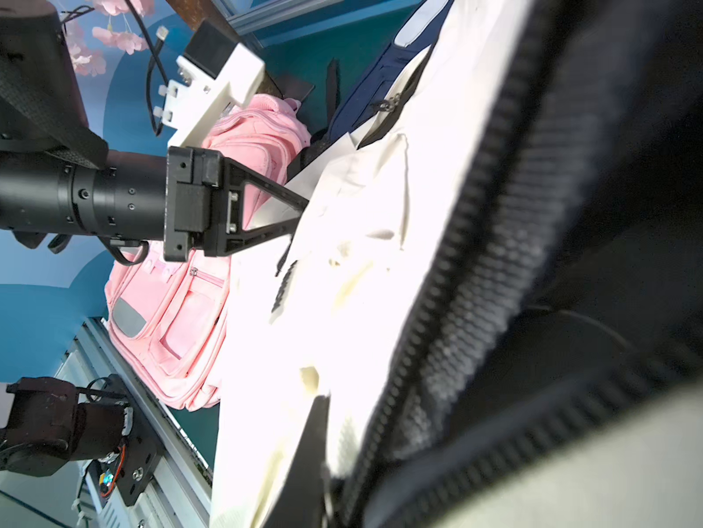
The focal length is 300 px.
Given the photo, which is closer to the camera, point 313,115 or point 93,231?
point 93,231

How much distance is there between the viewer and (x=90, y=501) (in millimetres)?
386

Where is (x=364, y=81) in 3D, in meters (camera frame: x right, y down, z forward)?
(0.017, -0.244, 0.419)

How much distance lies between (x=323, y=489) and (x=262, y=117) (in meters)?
0.479

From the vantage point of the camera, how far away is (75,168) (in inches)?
6.32

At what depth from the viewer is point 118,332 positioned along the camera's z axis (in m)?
0.439

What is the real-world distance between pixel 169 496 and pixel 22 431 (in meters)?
0.172

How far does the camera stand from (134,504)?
0.358 m

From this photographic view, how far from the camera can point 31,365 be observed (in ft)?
1.868

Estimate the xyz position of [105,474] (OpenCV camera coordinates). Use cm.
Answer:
(-33.6, 26.6, 38.5)

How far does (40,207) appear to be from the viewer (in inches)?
6.27

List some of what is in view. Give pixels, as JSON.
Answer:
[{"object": "coarse zipper teeth", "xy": [441, 276]}]

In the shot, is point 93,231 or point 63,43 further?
point 93,231

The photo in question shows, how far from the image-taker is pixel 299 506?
0.062 m

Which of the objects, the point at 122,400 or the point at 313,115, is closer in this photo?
the point at 122,400

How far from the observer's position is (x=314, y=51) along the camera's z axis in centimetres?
61.2

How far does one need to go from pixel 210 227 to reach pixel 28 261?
61.2cm

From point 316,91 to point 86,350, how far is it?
656 millimetres
